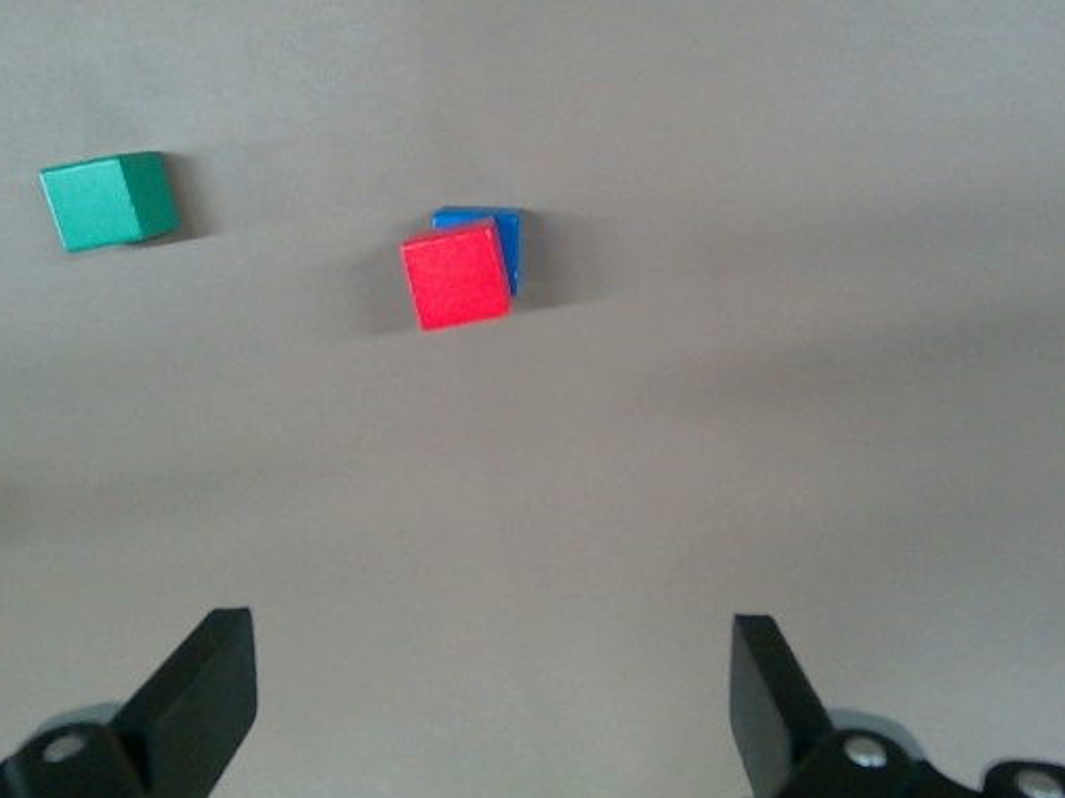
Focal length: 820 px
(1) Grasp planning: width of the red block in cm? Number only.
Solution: 5.0
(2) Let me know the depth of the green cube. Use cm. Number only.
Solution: 46.8
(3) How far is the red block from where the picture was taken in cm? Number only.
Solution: 43.0
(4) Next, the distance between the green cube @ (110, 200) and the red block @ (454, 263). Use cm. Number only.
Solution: 21.2
